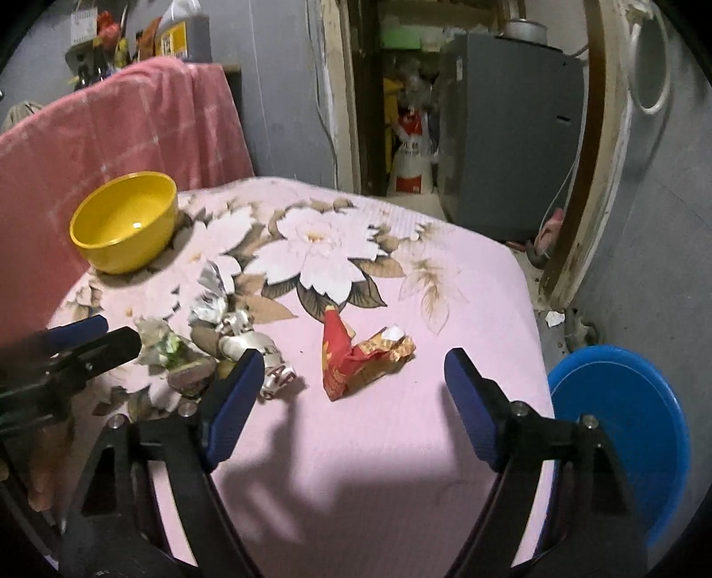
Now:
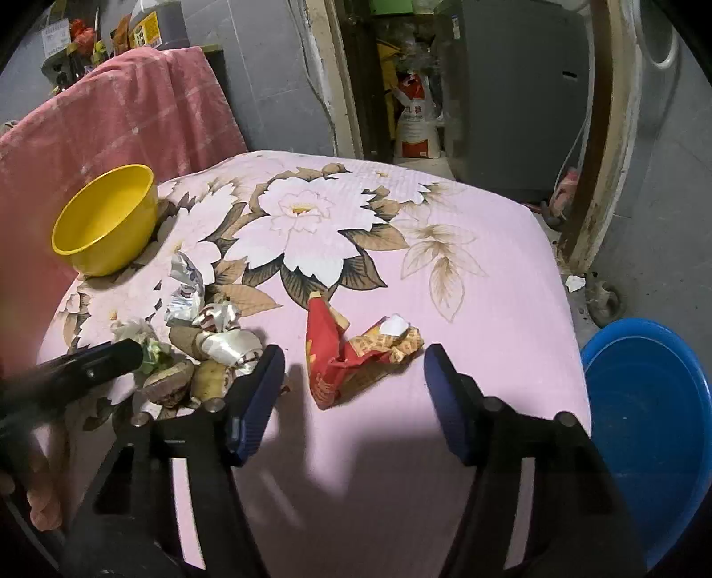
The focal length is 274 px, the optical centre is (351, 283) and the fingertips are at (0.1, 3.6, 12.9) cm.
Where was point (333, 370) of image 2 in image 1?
[348, 362]
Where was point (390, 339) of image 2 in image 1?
[390, 343]
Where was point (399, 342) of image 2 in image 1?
[396, 346]
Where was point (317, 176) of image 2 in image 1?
[329, 208]
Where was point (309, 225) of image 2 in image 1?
[323, 251]
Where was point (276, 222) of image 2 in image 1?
[293, 245]
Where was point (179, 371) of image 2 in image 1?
[201, 365]
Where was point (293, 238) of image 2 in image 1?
[308, 261]
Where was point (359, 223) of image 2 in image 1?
[365, 254]
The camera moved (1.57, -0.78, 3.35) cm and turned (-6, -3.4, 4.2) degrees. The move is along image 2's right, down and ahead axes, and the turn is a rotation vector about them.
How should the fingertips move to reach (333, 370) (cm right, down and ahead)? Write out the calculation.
Same point in image 1: (348, 362)
Lens distortion: small
Corrected for the turn = (348, 362) rotated by (6, 3.4, -4.2) degrees = (369, 331)
Parallax in y = 331 - 370 = -39 px
Pixels from centre = 331 - 283 = 48 px
Depth = (focal length * move down - pixels from centre * move ahead) / parallax = (274 * (-0.78) - 48 * 3.35) / (-39) = (-213.72 - 160.8) / (-39) = -374.52 / (-39) = 9.6 cm
Right of the camera = (x - centre x) * depth / focal length = (333 - 351) * 9.6 / 274 = -0.6 cm
Down from the camera = (y - centre y) * depth / focal length = (370 - 283) * 9.6 / 274 = 3.0 cm
From the fingertips = (right, down, depth) - fingertips = (-0.6, 3.0, 9.6) - (0.1, 3.6, 12.9) = (-0.7, -0.6, -3.3) cm
Between the fingers? maybe
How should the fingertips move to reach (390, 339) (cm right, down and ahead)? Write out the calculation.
Same point in image 1: (390, 343)
Lens distortion: small
Corrected for the turn = (390, 343) rotated by (6, 3.4, -4.2) degrees = (409, 310)
Parallax in y = 310 - 339 = -29 px
Pixels from centre = 310 - 283 = 27 px
Depth = (focal length * move down - pixels from centre * move ahead) / parallax = (274 * (-0.78) - 27 * 3.35) / (-29) = (-213.72 - 90.45) / (-29) = -304.17 / (-29) = 10.5 cm
Right of the camera = (x - centre x) * depth / focal length = (390 - 351) * 10.5 / 274 = 1.5 cm
Down from the camera = (y - centre y) * depth / focal length = (339 - 283) * 10.5 / 274 = 2.1 cm
From the fingertips = (right, down, depth) - fingertips = (1.5, 2.1, 10.5) - (0.1, 3.6, 12.9) = (1.4, -1.5, -2.4) cm
Between the fingers? no
